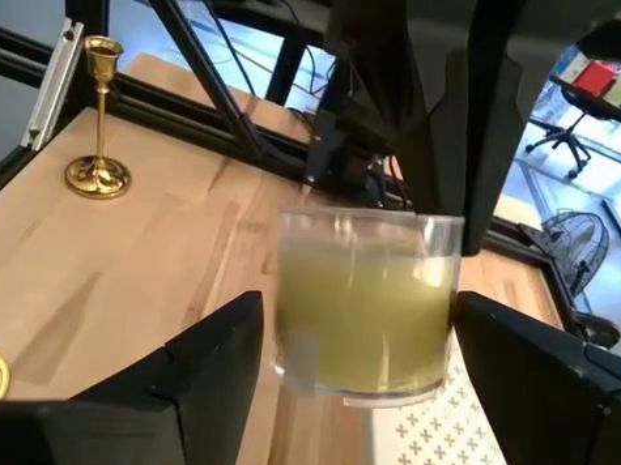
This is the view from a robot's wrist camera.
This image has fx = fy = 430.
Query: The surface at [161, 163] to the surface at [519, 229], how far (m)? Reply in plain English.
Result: My estimate is 0.575 m.
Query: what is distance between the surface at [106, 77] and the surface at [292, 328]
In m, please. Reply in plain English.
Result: It's about 0.385 m.
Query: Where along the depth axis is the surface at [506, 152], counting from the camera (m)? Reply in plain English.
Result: Close to 0.111 m.
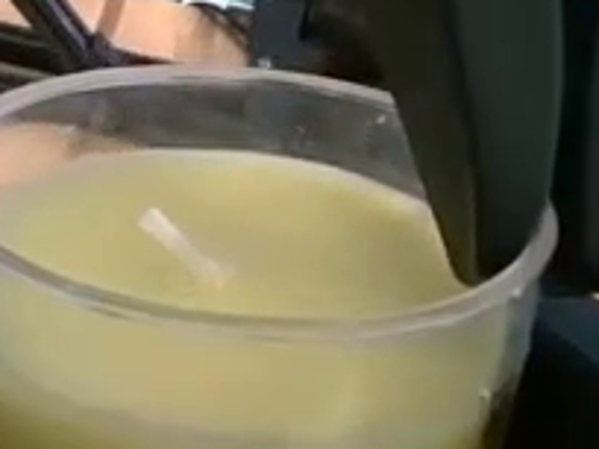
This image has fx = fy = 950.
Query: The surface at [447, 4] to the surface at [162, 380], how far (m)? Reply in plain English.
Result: My estimate is 0.037 m.
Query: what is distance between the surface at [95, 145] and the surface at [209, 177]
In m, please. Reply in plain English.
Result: It's about 0.012 m.
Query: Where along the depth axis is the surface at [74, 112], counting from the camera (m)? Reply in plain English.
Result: Close to 0.095 m.
